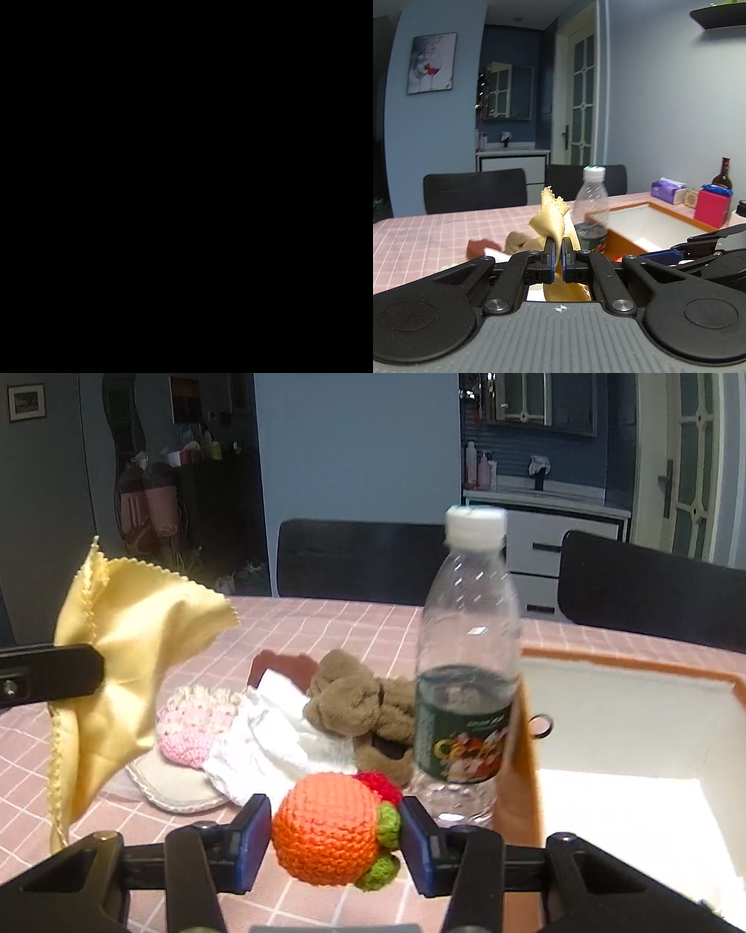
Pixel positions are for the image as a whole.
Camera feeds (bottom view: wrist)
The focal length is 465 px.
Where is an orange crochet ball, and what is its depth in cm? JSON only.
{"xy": [325, 830], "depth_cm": 14.3}
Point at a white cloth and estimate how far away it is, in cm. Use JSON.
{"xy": [270, 747], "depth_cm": 33.9}
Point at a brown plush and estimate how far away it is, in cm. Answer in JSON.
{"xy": [362, 700], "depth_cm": 34.7}
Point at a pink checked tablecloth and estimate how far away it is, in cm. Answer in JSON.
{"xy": [5, 805], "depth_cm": 35.0}
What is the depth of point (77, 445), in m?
2.025
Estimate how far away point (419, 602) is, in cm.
75.6
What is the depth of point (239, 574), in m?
3.323
